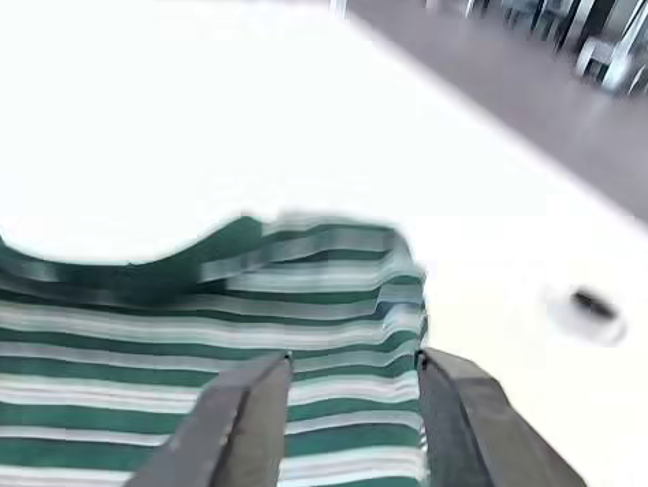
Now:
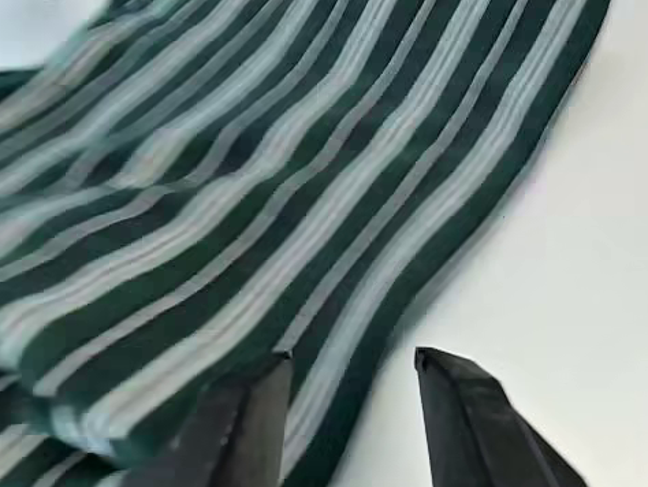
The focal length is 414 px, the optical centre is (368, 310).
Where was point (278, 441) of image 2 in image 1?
on the gripper
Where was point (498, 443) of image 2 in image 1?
on the gripper
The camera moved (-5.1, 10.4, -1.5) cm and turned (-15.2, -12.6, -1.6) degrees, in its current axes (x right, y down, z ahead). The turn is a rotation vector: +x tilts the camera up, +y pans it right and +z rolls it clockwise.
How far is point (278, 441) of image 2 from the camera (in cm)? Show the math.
Match in image 1: it moves with the camera, so can't triangulate
Estimated depth ≈ 8.5 cm
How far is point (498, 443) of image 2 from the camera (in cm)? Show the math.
Match in image 1: it moves with the camera, so can't triangulate
Estimated depth ≈ 6.1 cm
